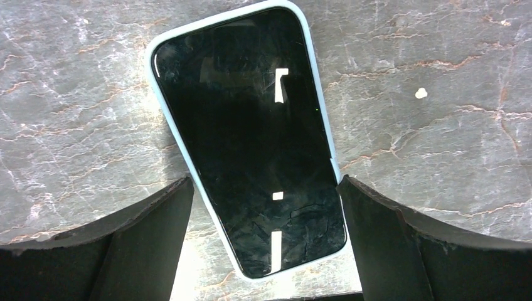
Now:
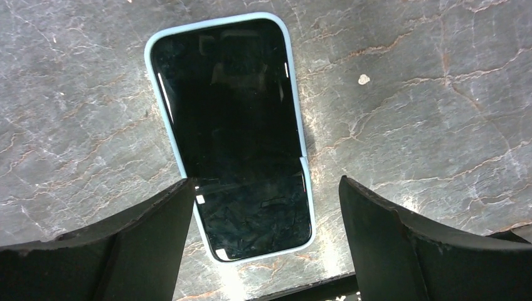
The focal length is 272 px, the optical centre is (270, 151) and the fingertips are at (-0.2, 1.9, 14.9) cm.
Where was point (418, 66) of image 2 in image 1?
[476, 93]
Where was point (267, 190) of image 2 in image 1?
[296, 199]
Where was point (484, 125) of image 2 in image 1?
[517, 169]
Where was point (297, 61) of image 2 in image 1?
[361, 56]
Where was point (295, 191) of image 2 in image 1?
[326, 196]
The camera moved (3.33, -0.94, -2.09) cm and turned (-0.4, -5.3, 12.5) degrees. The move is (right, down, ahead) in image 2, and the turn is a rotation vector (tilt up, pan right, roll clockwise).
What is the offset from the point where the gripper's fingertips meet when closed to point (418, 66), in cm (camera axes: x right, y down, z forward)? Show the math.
Match in image 1: (476, 93)
Lens distortion: small
Without the rotation = (476, 93) rotated by (0.4, 5.3, -12.5) degrees = (499, 37)
Shift in x = 499 - 418 = 81 px
Pixels from centre = 499 - 270 = 229 px
Depth = (focal length * move right - pixels from centre * move ahead) / shift = (272 * 3.33 - 229 * (-2.09)) / 81 = (905.76 - (-478.61)) / 81 = 1384.37 / 81 = 17.1 cm
Right of the camera = (x - centre x) * depth / focal length = (418 - 270) * 17.1 / 272 = 9.3 cm
Down from the camera = (y - centre y) * depth / focal length = (66 - 151) * 17.1 / 272 = -5.3 cm
From the fingertips = (right, down, depth) - fingertips = (9.3, -5.3, 17.1) - (-0.2, 1.9, 14.9) = (9.5, -7.2, 2.2) cm
Would the fingertips close on that exact spot? no
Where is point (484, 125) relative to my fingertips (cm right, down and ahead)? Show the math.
Match in image 1: (517, 169)
Lens distortion: small
Without the rotation = (517, 169) rotated by (0.4, 5.3, -12.5) degrees = (565, 107)
Shift in x = 565 - 484 = 81 px
Pixels from centre = 565 - 270 = 295 px
Depth = (focal length * move right - pixels from centre * move ahead) / shift = (272 * 3.33 - 295 * (-2.09)) / 81 = (905.76 - (-616.55)) / 81 = 1522.31 / 81 = 18.8 cm
Right of the camera ≈ 15.0 cm
Down from the camera ≈ -1.8 cm
From the fingertips = (right, down, depth) - fingertips = (15.0, -1.8, 18.8) - (-0.2, 1.9, 14.9) = (15.2, -3.7, 3.9) cm
Would the fingertips close on that exact spot? no
